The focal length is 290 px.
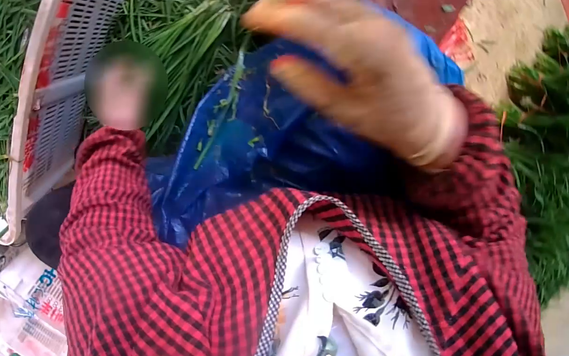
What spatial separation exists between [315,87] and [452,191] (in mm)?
121

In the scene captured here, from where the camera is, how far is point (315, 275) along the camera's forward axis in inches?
8.10

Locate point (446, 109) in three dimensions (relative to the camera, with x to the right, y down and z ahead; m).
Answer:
(0.114, -0.046, 0.172)

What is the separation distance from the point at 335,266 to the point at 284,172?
0.163 meters

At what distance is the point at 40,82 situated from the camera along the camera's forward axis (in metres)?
0.327

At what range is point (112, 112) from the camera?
0.408 metres

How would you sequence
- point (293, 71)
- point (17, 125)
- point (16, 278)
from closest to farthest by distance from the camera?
point (293, 71)
point (17, 125)
point (16, 278)

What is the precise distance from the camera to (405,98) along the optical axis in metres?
0.161

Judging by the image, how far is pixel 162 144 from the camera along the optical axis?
0.634m

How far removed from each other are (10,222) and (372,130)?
0.616m

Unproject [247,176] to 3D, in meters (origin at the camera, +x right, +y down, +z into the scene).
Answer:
(-0.045, -0.002, 0.346)

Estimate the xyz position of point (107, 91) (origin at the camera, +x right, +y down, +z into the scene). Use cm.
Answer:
(-27.2, -14.0, 37.7)

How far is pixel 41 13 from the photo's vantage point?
0.243 metres

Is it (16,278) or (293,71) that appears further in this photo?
(16,278)

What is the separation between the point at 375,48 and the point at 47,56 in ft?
1.560

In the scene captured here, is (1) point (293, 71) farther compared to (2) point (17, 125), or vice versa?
(2) point (17, 125)

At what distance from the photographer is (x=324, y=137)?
324 mm

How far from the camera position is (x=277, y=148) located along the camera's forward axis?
346 millimetres

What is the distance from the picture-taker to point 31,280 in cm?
55.4

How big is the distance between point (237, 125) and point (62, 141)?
0.437m

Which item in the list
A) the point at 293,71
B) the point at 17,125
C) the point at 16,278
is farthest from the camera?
the point at 16,278

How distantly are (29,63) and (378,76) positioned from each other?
44.3cm
